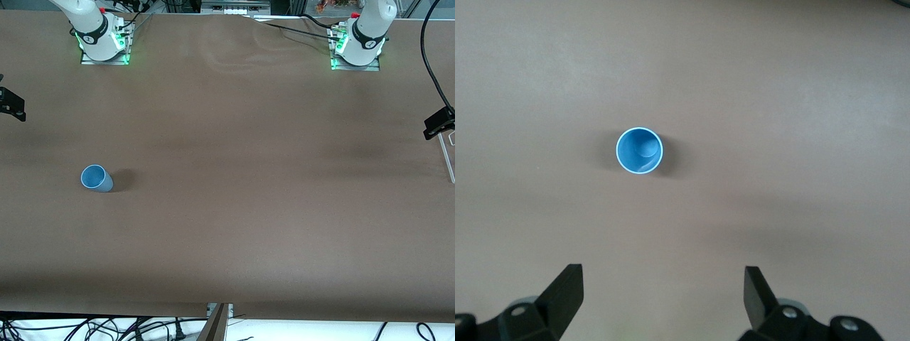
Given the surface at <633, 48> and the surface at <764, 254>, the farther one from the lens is the surface at <764, 254>.
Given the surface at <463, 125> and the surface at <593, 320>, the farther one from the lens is the surface at <593, 320>.
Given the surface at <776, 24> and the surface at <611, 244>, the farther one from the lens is the surface at <611, 244>.
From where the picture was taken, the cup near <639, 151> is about 56 cm away.
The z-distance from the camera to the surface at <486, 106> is 55 cm.
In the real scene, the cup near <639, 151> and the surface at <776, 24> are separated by 36 cm, point to point.
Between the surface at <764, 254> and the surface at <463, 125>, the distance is 69 cm.
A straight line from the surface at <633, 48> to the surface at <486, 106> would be 32 cm long.
